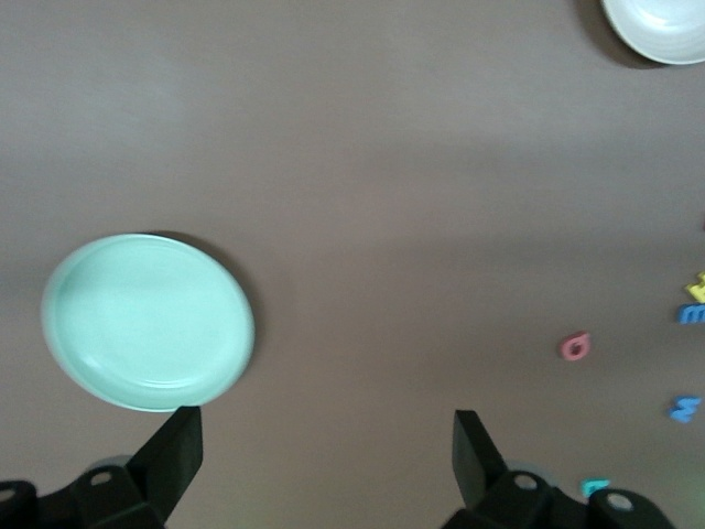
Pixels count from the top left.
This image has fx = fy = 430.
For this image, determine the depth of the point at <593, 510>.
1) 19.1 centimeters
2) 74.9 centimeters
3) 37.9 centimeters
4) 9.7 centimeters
4

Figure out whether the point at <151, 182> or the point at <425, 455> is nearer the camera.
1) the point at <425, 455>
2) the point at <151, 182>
2

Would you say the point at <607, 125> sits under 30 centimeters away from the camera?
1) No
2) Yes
1

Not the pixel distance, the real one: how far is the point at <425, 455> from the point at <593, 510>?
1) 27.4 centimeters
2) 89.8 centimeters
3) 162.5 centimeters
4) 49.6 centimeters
4

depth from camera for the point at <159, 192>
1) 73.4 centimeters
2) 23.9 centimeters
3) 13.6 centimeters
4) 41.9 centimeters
4

